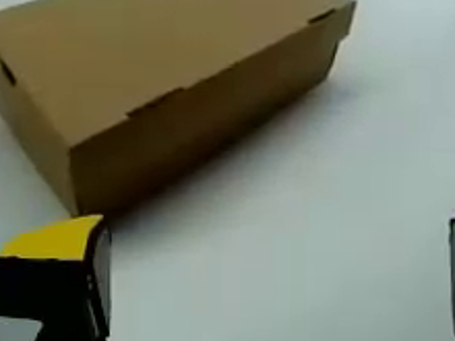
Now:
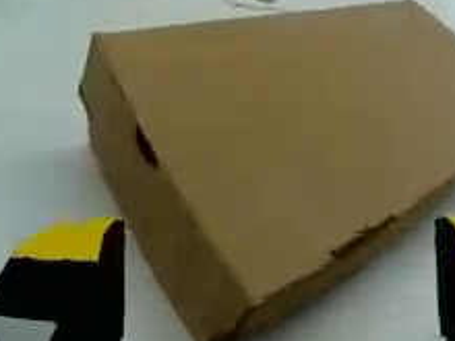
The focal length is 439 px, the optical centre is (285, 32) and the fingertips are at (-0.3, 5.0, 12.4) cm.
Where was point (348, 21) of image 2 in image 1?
out of view
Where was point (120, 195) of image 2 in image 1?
[24, 145]
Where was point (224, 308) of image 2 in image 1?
[96, 191]
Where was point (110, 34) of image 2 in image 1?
out of view
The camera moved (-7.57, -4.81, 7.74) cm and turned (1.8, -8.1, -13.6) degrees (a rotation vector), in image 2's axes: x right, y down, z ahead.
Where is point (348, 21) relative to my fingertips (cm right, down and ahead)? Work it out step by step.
Same point in image 1: out of view, so can't triangulate
Depth by eye ≈ 32.2 cm
Right of the camera = (x − centre x) × depth ÷ focal length = (348 − 285) × 32.2 ÷ 439 = 4.6 cm
Down from the camera = (y − centre y) × depth ÷ focal length = (21 − 32) × 32.2 ÷ 439 = -0.8 cm
From the fingertips = (right, down, depth) − fingertips = (4.6, -0.8, 32.2) − (-0.3, 5.0, 12.4) = (4.9, -5.8, 19.8) cm
If I closed now, would that point be between the fingertips? no
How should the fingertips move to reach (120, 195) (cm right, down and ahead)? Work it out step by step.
Same point in image 1: (24, 145)
Lens distortion: too large to triangulate
Depth by eye ≈ 21.4 cm
Right of the camera ≈ -8.9 cm
Down from the camera ≈ 8.8 cm
From the fingertips = (right, down, depth) − fingertips = (-8.9, 8.8, 21.4) − (-0.3, 5.0, 12.4) = (-8.6, 3.8, 9.0) cm
If I closed now, would that point be between the fingertips? no
